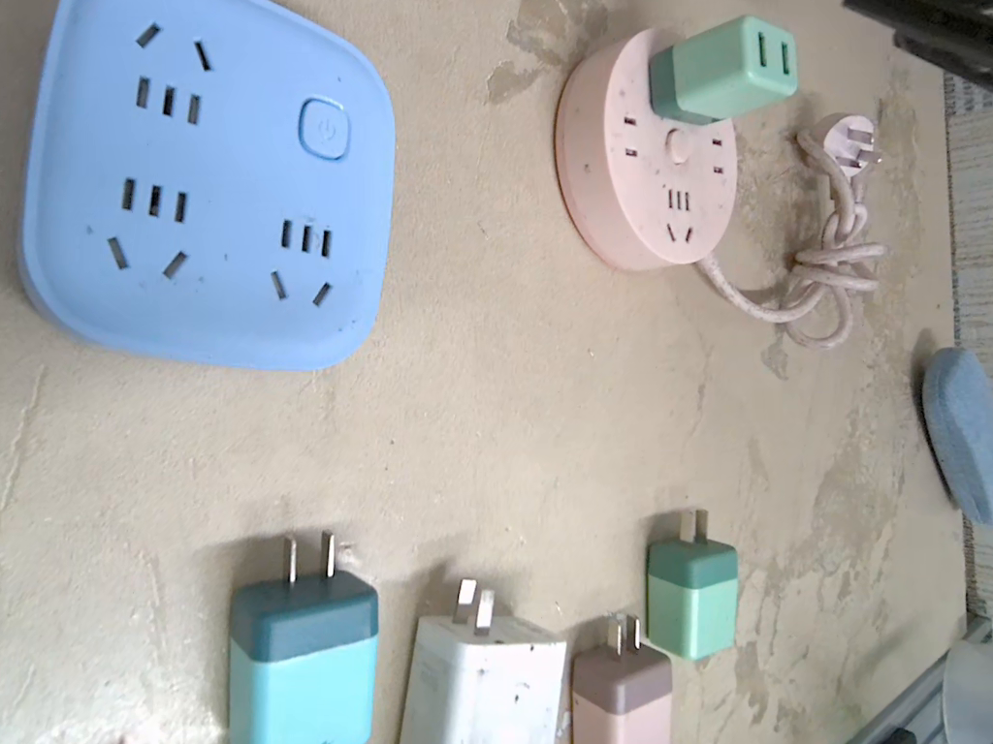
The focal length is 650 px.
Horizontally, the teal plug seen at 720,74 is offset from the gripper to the right.
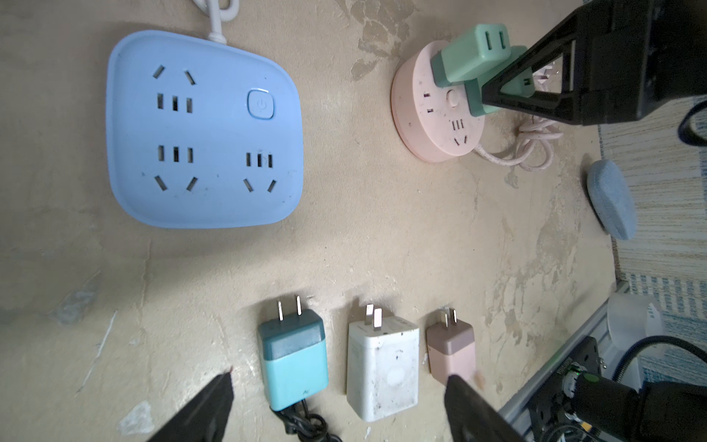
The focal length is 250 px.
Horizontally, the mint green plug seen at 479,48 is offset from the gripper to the right.
